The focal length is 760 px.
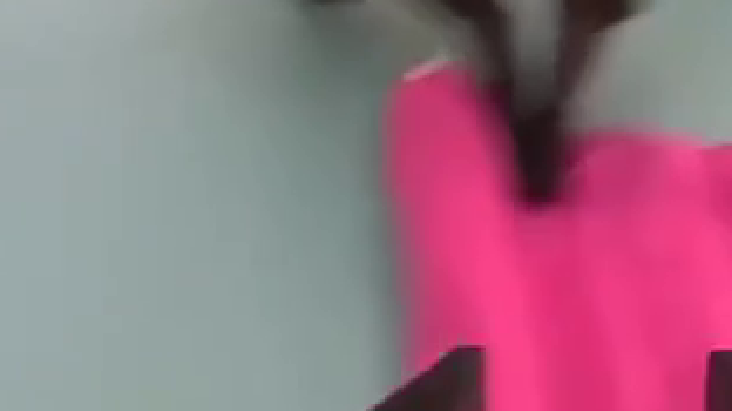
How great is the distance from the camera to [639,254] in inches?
11.14

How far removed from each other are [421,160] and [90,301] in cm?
12.1

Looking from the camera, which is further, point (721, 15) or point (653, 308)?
point (721, 15)

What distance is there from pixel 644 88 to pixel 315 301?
193 millimetres

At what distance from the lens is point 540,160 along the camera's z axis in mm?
283

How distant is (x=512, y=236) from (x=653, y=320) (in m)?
0.06

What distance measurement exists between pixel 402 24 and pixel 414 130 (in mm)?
58

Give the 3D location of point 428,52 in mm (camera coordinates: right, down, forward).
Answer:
(27, -63, 320)

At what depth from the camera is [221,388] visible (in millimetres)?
219

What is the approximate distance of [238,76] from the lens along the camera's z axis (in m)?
0.30

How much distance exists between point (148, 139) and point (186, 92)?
0.03 m

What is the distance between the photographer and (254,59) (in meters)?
0.31

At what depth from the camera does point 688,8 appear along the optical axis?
0.39 metres

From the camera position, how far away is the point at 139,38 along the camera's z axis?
0.989 ft

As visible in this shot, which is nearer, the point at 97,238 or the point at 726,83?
the point at 97,238

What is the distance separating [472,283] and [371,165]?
59 mm

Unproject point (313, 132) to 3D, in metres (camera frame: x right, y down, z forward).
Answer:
(-0.017, -0.026, 0.288)

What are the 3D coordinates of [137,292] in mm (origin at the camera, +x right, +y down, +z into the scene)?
(-64, 25, 234)

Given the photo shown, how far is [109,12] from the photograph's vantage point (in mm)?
306

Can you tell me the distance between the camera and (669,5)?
38.7 centimetres
